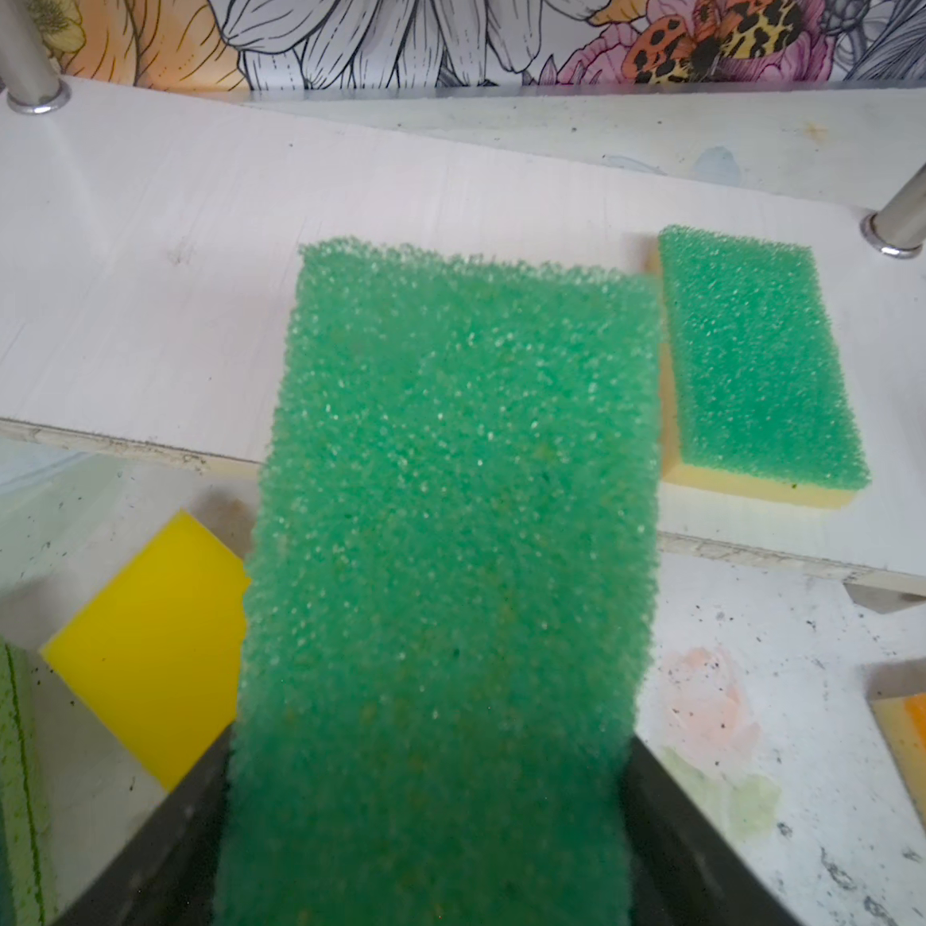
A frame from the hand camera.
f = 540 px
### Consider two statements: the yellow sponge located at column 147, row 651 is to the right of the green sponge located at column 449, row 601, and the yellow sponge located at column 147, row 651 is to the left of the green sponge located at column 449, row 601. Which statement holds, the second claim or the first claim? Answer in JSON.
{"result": "the second claim"}

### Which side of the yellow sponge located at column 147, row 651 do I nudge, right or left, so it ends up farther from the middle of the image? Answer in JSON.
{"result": "right"}

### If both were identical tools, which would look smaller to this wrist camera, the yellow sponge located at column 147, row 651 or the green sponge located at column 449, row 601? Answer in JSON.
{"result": "the yellow sponge"}

